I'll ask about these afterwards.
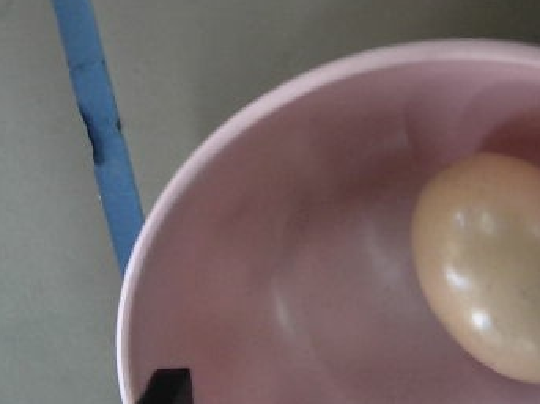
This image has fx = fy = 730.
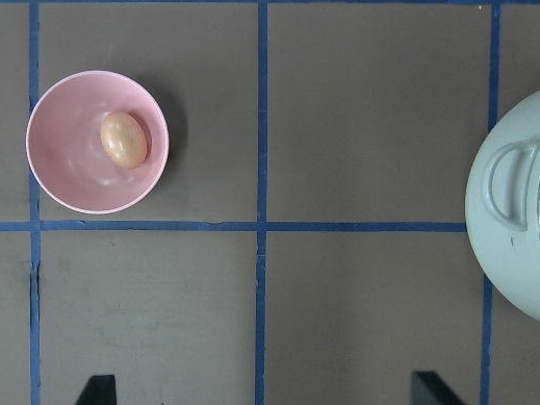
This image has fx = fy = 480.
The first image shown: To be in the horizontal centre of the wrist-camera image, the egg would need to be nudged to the left.
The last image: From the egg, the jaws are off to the right as seen in the photo.
